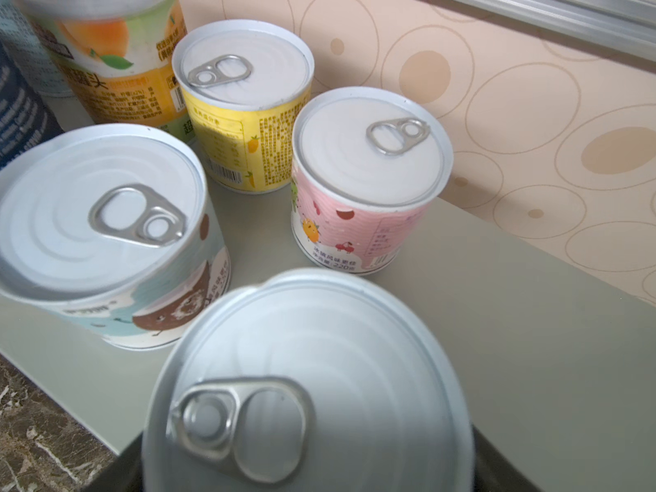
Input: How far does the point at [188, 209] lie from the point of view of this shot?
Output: It's 3.8in away.
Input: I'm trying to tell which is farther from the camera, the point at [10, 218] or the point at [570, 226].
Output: The point at [570, 226] is deeper.
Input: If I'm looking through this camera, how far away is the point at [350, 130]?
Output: I'd estimate 5.2in.
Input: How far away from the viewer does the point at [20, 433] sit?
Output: 14.1in.
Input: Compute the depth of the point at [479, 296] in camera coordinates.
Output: Roughly 6.7in.
